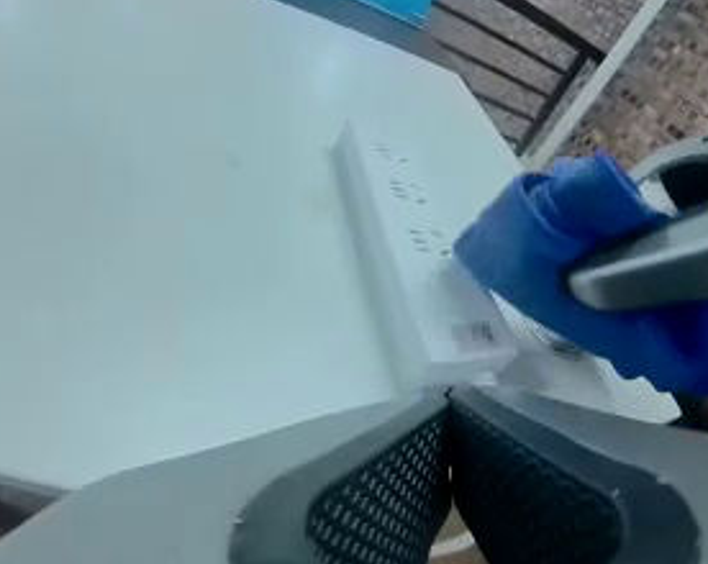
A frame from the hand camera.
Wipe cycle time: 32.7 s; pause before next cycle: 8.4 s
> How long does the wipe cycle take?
The wipe cycle takes 32.7 seconds.
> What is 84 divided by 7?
12.
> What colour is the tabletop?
White.
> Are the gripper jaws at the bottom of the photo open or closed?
Closed, or nearly so.
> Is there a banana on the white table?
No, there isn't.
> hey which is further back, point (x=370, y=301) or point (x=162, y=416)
Measured from the camera, the farther of point (x=370, y=301) and point (x=162, y=416) is point (x=370, y=301).
